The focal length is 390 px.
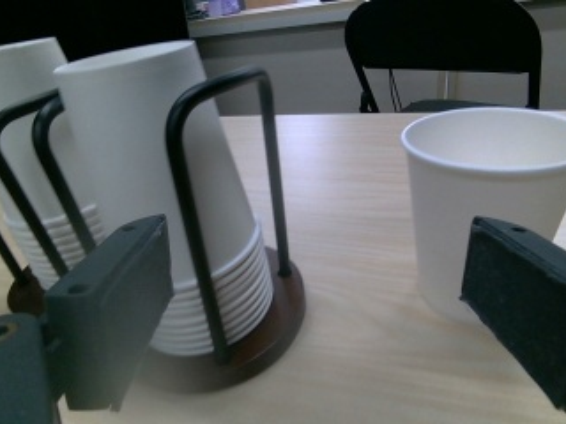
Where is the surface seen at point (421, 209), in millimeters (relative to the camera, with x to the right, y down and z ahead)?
(65, -1, 179)

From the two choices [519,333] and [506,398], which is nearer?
[519,333]

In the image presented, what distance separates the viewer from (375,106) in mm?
1160

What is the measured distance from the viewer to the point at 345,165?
1.234 feet

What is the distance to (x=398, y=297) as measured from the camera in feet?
0.708

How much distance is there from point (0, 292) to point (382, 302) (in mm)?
261

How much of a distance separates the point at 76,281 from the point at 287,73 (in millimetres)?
1670

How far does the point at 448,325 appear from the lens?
19.4 centimetres

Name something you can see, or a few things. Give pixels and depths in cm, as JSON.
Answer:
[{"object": "single white cup", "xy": [496, 200], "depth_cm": 15.0}]

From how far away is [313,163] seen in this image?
389 millimetres

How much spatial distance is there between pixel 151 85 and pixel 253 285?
0.332 ft

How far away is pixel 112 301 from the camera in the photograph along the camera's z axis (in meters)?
0.068

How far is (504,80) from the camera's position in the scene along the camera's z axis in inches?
53.08

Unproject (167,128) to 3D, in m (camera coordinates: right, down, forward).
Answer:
(-0.039, -0.028, 0.129)

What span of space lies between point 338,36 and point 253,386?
152.3 centimetres

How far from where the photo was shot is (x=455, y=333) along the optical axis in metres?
0.190

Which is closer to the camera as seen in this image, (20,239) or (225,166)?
(225,166)

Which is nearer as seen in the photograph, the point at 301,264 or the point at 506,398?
the point at 506,398
